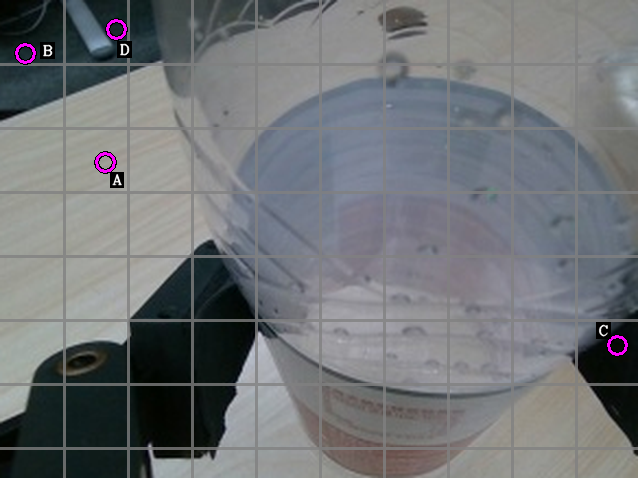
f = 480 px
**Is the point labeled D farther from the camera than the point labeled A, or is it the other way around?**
It would be the point labeled D.

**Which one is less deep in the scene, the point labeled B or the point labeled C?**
The point labeled C is closest.

